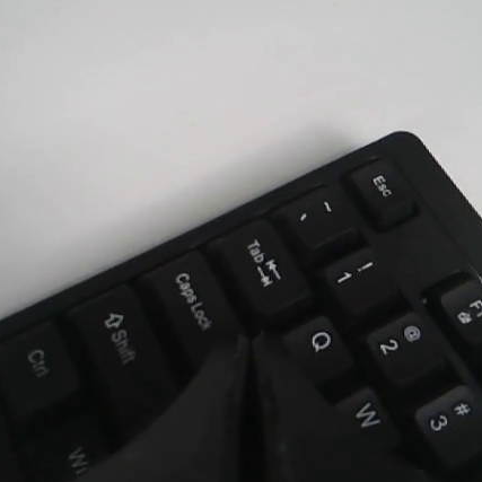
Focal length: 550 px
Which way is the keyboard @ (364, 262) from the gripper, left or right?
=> Right, no doubt.
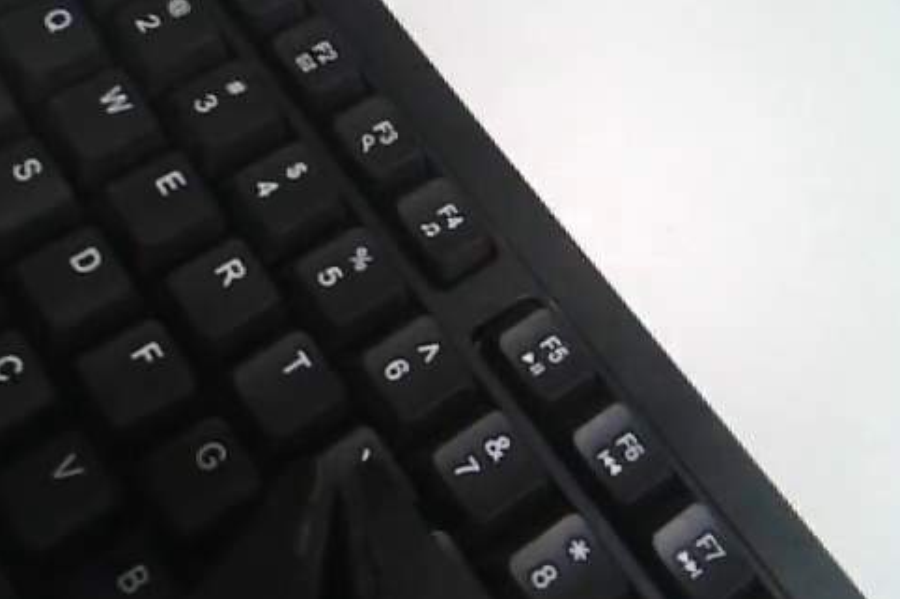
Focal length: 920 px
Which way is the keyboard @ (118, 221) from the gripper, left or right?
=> Left, no doubt.
